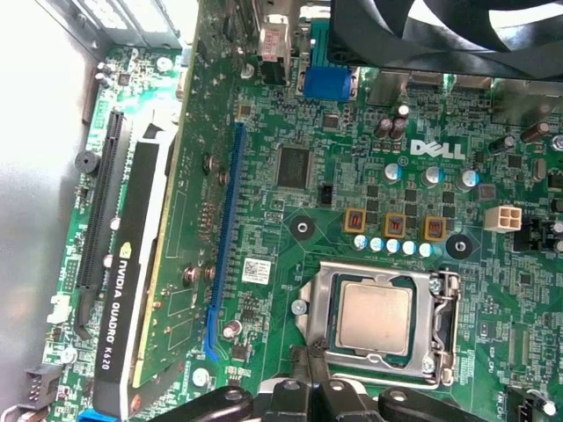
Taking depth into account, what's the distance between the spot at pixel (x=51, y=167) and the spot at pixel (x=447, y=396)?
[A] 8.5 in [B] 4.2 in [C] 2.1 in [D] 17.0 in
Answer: [A] 8.5 in
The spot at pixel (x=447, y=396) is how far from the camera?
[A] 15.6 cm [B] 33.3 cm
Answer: [A] 15.6 cm
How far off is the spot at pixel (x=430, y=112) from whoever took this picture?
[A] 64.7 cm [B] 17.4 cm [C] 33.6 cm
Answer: [B] 17.4 cm
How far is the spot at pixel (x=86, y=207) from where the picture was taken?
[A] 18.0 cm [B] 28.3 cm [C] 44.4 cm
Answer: [A] 18.0 cm
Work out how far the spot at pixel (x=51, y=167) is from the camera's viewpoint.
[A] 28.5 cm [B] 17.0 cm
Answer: [B] 17.0 cm
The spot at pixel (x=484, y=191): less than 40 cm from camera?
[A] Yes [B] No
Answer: [A] Yes
